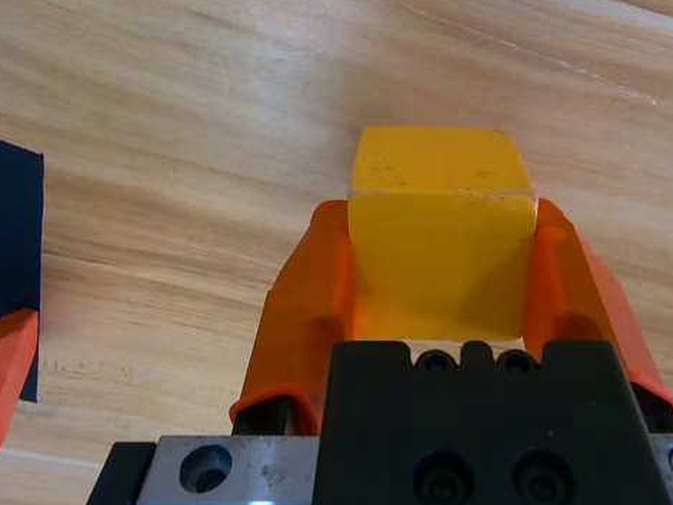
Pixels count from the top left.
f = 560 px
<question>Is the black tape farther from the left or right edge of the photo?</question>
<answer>right</answer>
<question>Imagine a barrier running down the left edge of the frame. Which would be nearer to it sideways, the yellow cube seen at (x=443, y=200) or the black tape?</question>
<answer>the black tape</answer>
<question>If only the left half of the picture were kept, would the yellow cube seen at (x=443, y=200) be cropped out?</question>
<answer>yes</answer>
